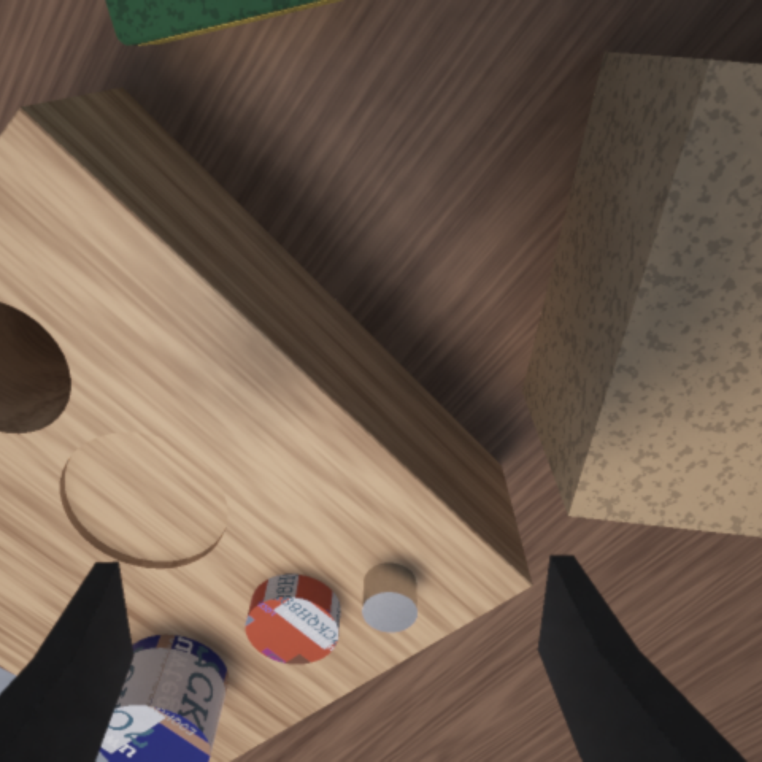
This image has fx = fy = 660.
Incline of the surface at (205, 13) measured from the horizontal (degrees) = 1
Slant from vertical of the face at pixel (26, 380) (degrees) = 0
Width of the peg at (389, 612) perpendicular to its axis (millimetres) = 17
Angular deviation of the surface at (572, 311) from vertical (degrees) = 0
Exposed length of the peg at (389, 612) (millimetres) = 12
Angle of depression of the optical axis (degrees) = 62
